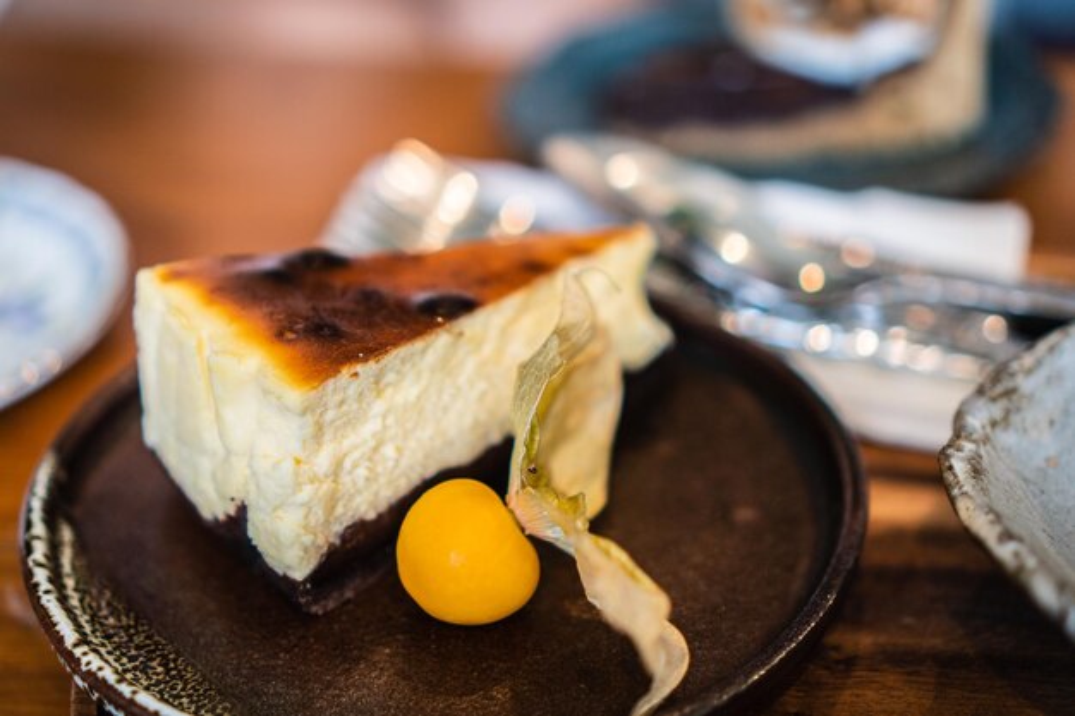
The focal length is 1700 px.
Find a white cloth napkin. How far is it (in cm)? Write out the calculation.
Pixel: (837, 220)
Edge pixels: (358, 179), (1017, 277)
Size in the image = √((1017 − 358)² + (277 − 179)²) = 666 px
Real size ≈ 13.2 cm
Distance = focal length × real size ÷ size in the image = 1700 × 13.2 ÷ 666 = 33.7 cm
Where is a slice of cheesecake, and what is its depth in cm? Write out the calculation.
Pixel: (356, 376)
Edge pixels: (150, 443), (649, 258)
Size in the image = √((649 − 150)² + (443 − 258)²) = 532 px
Real size ≈ 7.8 cm
Distance = focal length × real size ÷ size in the image = 1700 × 7.8 ÷ 532 = 24.9 cm
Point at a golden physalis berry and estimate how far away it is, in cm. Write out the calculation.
Pixel: (466, 555)
Edge pixels: (423, 495), (509, 613)
Size in the image = √((509 − 423)² + (613 − 495)²) = 146 px
Real size ≈ 2.0 cm
Distance = focal length × real size ÷ size in the image = 1700 × 2.0 ÷ 146 = 23.3 cm
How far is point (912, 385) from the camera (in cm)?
29.4
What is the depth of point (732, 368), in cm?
28.5
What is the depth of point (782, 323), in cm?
31.4
